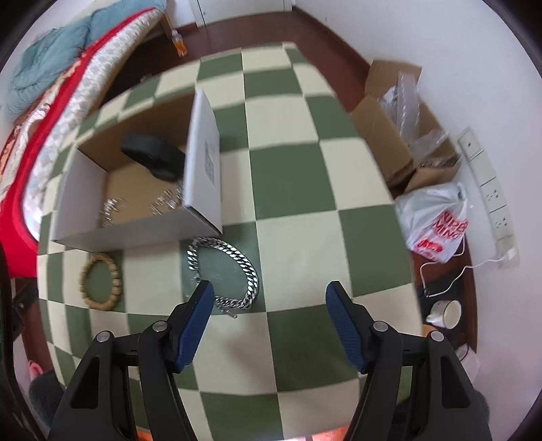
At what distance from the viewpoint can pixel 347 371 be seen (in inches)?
5.73

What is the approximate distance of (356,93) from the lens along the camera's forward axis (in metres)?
0.782

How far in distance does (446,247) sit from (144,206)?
70.3cm

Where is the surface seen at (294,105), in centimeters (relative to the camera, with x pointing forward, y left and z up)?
(21.9, -3.0, 15.0)

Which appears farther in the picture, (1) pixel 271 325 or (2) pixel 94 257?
(2) pixel 94 257

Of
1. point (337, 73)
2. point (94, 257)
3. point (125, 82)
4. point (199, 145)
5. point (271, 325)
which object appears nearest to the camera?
point (199, 145)

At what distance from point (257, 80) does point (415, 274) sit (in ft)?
2.267

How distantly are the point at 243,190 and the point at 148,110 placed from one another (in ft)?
0.420

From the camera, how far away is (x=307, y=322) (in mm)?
161

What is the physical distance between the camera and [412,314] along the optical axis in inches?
6.04

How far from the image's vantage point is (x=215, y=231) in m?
0.172

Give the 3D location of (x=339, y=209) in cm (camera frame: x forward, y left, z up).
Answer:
(18.3, -6.4, 2.0)

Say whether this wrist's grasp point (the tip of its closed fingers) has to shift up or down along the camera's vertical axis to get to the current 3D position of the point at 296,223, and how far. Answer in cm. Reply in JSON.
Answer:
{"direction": "up", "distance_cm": 4.3}

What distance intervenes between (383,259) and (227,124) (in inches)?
8.56

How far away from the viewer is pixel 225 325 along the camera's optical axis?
6.46 inches

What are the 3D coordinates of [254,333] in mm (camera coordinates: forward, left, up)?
(161, 12, -87)

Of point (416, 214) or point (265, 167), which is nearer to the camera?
point (265, 167)

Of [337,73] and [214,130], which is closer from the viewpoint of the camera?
[214,130]

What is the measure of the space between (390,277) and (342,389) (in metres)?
0.113

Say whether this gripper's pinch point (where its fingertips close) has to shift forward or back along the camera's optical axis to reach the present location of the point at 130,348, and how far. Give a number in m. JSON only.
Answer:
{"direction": "back", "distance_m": 0.073}

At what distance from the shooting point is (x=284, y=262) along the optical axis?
17.5cm

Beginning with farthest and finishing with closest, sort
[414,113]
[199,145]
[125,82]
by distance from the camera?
[125,82]
[414,113]
[199,145]

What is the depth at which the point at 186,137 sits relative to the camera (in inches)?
7.94

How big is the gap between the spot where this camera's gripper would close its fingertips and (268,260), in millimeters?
48

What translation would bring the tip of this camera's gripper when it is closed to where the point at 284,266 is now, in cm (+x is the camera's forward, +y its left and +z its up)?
(4.5, -1.2, 0.7)

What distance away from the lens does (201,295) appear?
90mm

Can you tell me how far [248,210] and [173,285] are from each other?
0.325 feet
